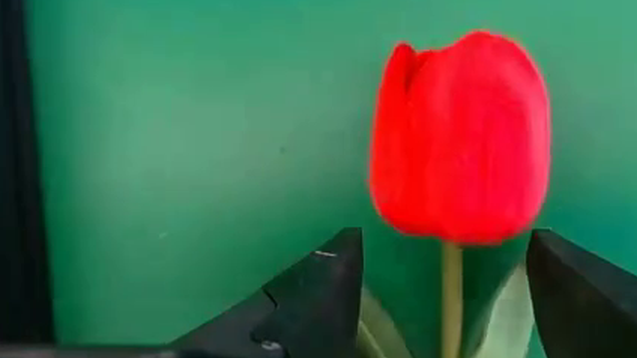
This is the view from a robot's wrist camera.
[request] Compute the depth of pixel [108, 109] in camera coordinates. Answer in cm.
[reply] Roughly 13.5 centimeters
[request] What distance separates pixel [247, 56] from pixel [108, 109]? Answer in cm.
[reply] Roughly 3.9 centimeters
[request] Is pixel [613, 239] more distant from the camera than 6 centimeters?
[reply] Yes
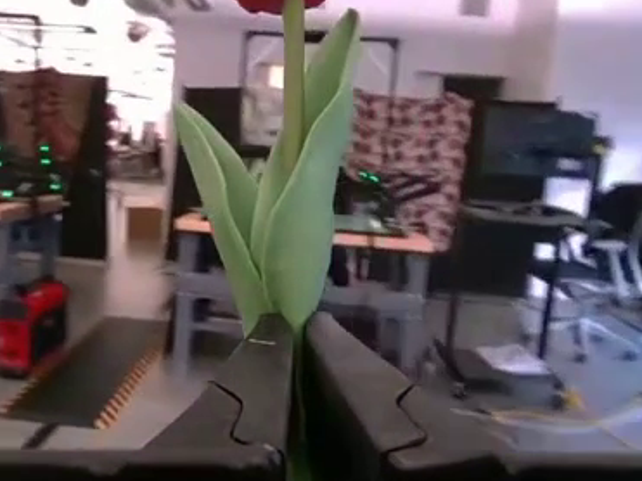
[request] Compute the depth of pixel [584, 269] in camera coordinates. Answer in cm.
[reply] Roughly 385.6 centimeters
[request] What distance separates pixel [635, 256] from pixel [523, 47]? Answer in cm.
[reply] Roughly 192.5 centimeters
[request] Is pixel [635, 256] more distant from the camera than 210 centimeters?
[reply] Yes
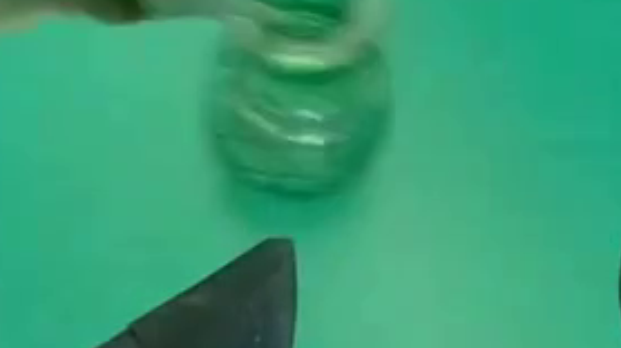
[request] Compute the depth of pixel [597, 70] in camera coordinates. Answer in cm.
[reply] Roughly 35.5 centimeters
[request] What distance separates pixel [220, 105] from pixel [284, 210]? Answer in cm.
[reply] Roughly 6.8 centimeters
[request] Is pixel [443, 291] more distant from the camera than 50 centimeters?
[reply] No
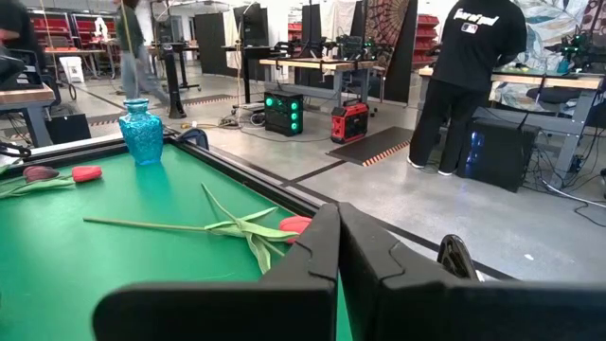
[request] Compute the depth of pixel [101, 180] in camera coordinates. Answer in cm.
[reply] Roughly 55.9 centimeters
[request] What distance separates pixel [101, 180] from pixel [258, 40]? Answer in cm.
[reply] Roughly 422.4 centimeters
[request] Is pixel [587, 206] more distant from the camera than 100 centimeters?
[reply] Yes
